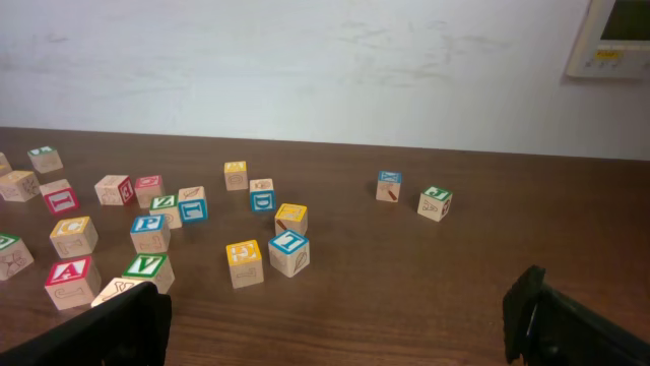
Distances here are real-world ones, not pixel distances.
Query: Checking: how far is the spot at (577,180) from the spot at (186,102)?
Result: Straight-line distance, the spot at (577,180) to the spot at (186,102): 693 millimetres.
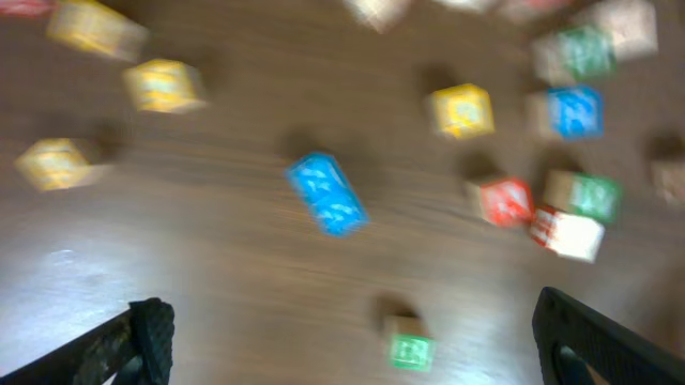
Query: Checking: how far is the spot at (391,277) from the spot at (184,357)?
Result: Straight-line distance, the spot at (391,277) to the spot at (184,357): 210 millimetres.
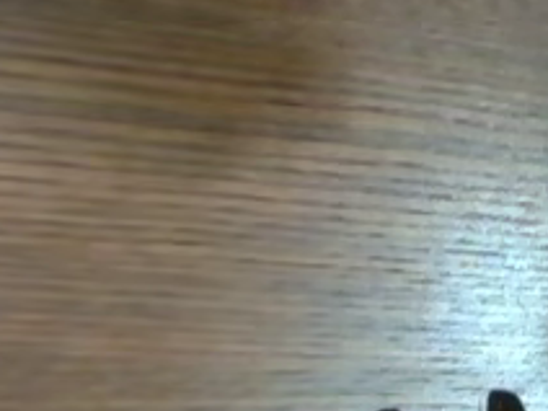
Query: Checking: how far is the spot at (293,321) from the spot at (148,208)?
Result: Straight-line distance, the spot at (293,321) to the spot at (148,208): 28 millimetres.
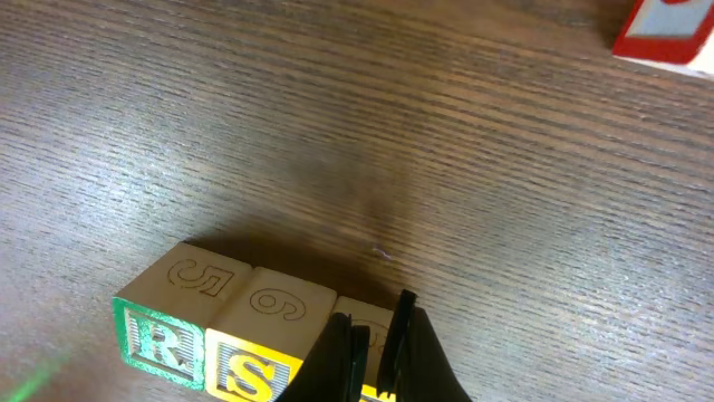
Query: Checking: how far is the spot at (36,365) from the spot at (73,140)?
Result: Straight-line distance, the spot at (36,365) to the spot at (73,140): 149 millimetres.
